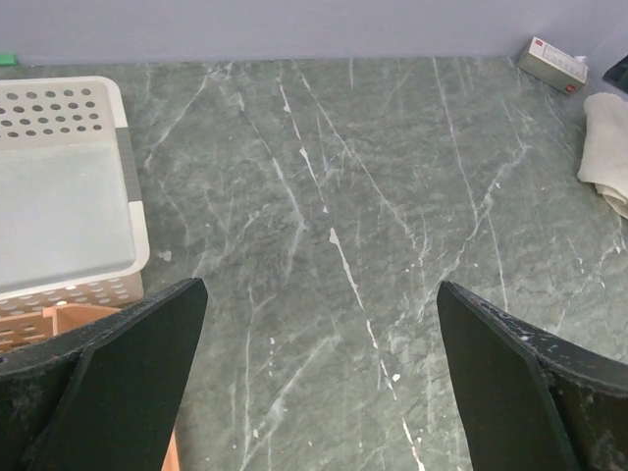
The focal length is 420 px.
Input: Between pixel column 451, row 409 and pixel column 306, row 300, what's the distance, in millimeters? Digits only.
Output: 182
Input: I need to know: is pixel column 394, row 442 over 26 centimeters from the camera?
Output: Yes.
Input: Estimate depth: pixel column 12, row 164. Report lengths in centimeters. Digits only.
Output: 43.5
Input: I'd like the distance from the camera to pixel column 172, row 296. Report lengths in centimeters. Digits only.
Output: 12.3
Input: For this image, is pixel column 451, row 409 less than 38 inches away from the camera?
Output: Yes.
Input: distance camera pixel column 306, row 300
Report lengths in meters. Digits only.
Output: 0.436
